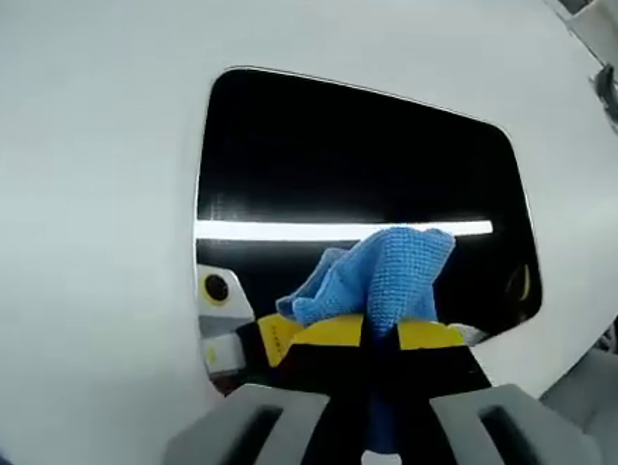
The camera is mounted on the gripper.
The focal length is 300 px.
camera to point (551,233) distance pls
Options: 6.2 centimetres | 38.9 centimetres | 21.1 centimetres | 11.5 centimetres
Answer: 21.1 centimetres
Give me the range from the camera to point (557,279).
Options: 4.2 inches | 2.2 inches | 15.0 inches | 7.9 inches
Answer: 7.9 inches
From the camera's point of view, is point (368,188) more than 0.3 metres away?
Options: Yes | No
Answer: No
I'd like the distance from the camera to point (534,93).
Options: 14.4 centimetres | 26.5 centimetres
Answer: 26.5 centimetres
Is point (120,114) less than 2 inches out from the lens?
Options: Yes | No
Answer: No
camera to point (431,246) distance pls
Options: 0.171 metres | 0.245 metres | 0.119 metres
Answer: 0.119 metres
